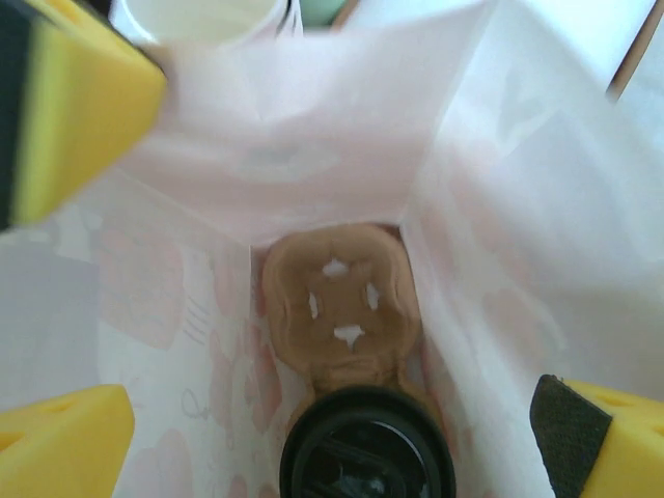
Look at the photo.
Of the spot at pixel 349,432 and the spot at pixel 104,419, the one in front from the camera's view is the spot at pixel 104,419.
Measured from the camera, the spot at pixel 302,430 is 20.4cm away.
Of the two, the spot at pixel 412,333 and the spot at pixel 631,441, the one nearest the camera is the spot at pixel 631,441.
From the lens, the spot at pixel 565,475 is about 8.1cm away.
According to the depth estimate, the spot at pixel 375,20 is 32.2cm from the camera.
